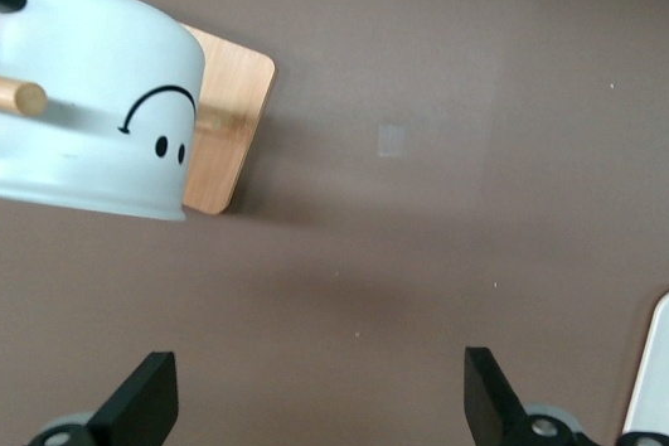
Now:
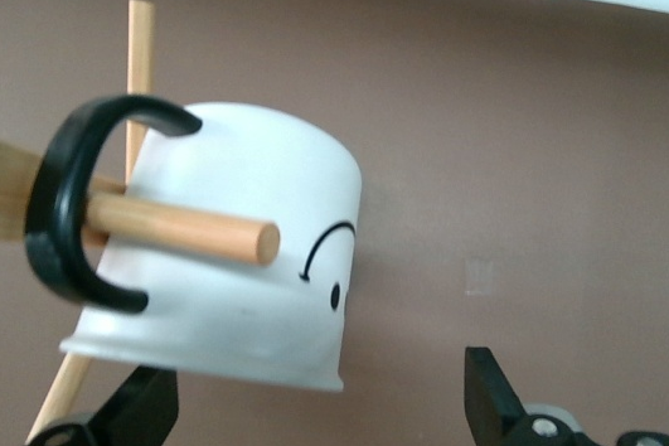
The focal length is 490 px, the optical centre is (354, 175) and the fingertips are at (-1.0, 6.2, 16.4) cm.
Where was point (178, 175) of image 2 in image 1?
[9, 47]
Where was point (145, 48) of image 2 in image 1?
out of view
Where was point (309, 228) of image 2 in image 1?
[127, 90]
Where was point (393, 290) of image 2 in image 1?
[313, 152]
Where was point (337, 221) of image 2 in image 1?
[160, 85]
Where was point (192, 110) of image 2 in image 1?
out of view
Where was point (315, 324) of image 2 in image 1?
[140, 167]
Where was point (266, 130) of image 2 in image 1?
[84, 6]
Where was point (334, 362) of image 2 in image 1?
[174, 198]
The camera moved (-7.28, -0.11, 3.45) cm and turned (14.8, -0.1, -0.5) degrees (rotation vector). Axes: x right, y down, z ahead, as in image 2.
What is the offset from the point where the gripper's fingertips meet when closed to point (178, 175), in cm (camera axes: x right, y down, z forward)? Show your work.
Match in image 1: (9, 47)
Lens distortion: small
Without the rotation = (9, 47) rotated by (-14.8, 0.1, 0.5) degrees = (22, 174)
Disparity in x = 22 - 178 = -156 px
Pixels from centre = 22 - 354 = -332 px
Depth = (focal length × move right - pixels from centre × move ahead) / disparity = (490 × (-7.28) - (-332) × 3.45) / (-156) = (-3567.2 - (-1145.4)) / (-156) = -2421.8 / (-156) = 15.5 cm
Right of the camera = (x - centre x) × depth / focal length = (178 - 354) × 15.5 / 490 = -5.6 cm
Down from the camera = (y - centre y) × depth / focal length = (175 - 175) × 15.5 / 490 = 0.0 cm
From the fingertips = (right, down, depth) - fingertips = (-5.6, 0.0, 15.5) - (-1.0, 6.2, 16.4) = (-4.6, -6.2, -0.9) cm
Between the fingers? no
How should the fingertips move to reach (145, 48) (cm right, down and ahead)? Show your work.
Match in image 1: out of view, so can't triangulate
Depth by eye ≈ 20.3 cm
Right of the camera = (x - centre x) × depth / focal length = (145 - 354) × 20.3 / 490 = -8.7 cm
Down from the camera = (y - centre y) × depth / focal length = (48 - 175) × 20.3 / 490 = -5.3 cm
From the fingertips = (right, down, depth) - fingertips = (-8.7, -5.3, 20.3) - (-1.0, 6.2, 16.4) = (-7.7, -11.5, 3.9) cm
Between the fingers? no
